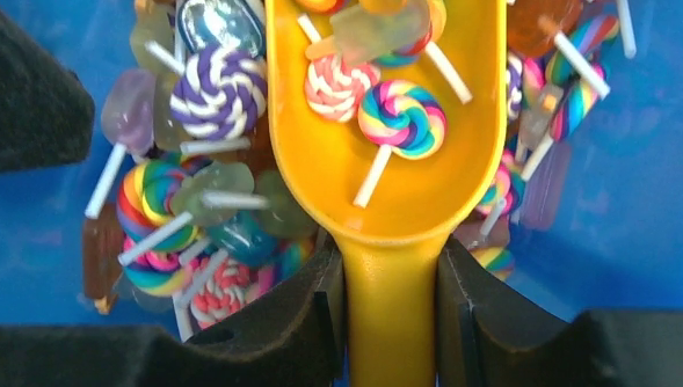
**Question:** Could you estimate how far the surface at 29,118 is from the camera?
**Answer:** about 8.1 centimetres

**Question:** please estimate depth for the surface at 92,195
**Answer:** about 14.2 centimetres

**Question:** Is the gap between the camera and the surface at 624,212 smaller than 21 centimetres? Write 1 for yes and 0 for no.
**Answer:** 1

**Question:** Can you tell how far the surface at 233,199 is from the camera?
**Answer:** about 14.2 centimetres

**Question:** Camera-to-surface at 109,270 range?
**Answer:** about 14.9 centimetres

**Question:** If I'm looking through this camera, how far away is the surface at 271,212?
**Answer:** about 14.4 centimetres

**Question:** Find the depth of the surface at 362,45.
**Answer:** about 13.2 centimetres

